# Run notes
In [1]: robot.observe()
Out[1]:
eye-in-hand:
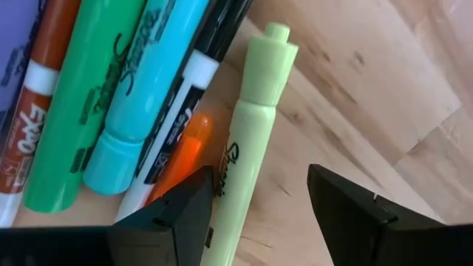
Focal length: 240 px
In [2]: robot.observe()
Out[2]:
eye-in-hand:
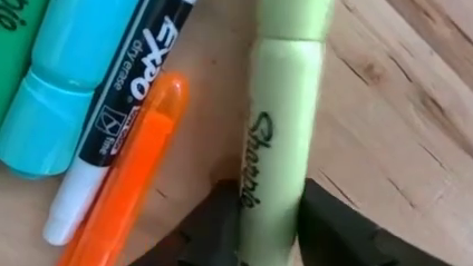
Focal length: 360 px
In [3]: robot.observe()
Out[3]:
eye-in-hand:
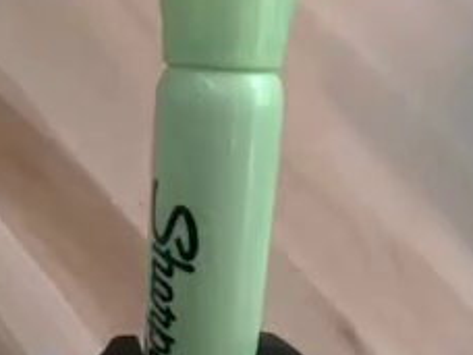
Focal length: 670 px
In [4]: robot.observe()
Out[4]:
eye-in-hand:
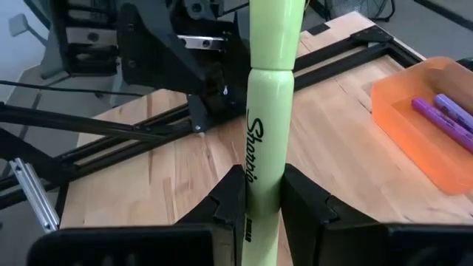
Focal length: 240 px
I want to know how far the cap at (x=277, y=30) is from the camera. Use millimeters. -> 76
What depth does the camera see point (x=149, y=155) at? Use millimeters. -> 498
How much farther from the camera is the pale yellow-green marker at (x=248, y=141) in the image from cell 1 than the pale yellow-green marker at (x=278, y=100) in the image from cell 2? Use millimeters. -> 22
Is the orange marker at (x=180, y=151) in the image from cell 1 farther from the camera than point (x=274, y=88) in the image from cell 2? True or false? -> True.
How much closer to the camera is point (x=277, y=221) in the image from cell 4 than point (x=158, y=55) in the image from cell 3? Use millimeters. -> 226
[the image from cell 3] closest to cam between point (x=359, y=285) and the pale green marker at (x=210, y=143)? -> pale green marker at (x=210, y=143)
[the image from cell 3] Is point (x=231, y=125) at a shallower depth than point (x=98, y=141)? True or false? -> True.
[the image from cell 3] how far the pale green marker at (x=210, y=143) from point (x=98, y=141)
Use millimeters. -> 233
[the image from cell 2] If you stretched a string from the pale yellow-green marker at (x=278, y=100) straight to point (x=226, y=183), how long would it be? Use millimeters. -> 27
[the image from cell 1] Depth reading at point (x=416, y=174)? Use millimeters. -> 130
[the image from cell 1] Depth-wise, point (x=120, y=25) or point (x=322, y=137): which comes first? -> point (x=120, y=25)
